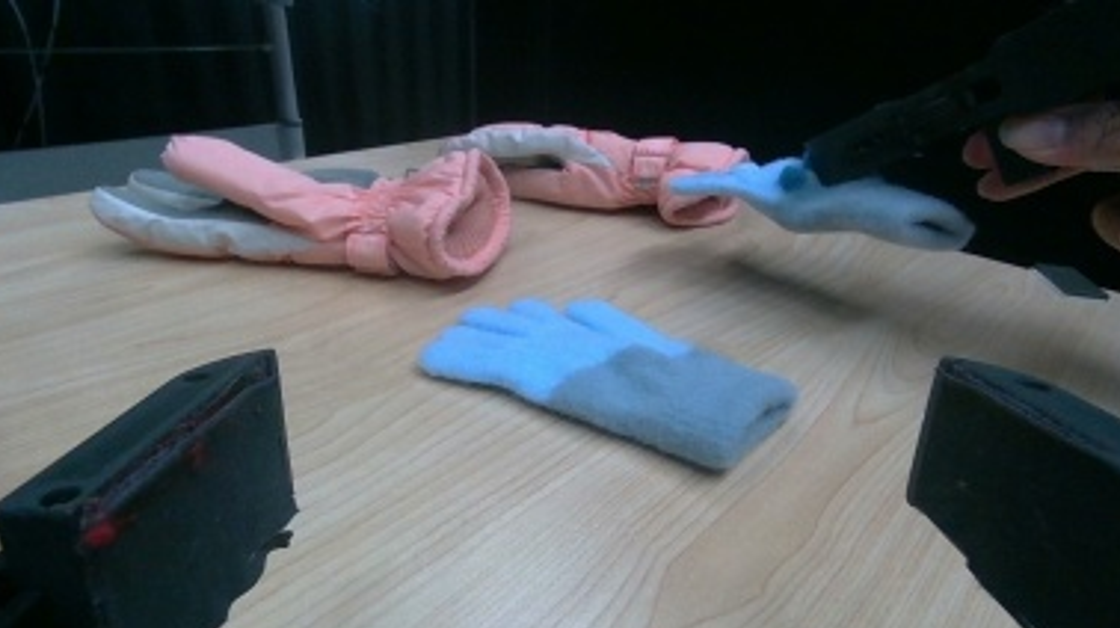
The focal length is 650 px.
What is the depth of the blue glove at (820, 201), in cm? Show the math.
Actual size ~ 12.8 cm
Edges: (704, 172), (968, 238)
Size in pixels = sqrt((968 - 704)**2 + (238 - 172)**2) = 272 px
Depth = focal length * actual size / size in pixels = 650 * 12.8 / 272 = 30.6 cm
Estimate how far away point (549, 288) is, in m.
0.325
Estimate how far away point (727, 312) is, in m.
0.311
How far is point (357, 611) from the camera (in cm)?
15.5
